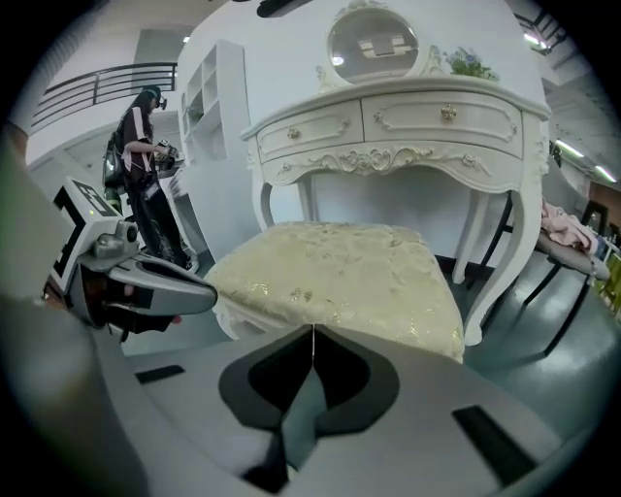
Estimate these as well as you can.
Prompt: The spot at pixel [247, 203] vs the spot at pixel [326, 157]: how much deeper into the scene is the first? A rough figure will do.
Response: 28 in

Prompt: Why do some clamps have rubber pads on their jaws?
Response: The pads add grip and keep the jaws from marking the workpiece.

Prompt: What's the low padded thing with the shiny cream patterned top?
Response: A cushioned stool

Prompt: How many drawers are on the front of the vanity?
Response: Two drawers

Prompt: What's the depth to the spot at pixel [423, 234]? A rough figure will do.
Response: 27 in

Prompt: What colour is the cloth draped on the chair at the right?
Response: Pink

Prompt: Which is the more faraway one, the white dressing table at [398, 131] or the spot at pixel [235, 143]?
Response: the spot at pixel [235, 143]

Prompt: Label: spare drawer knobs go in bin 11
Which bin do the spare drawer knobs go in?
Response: Bin 11

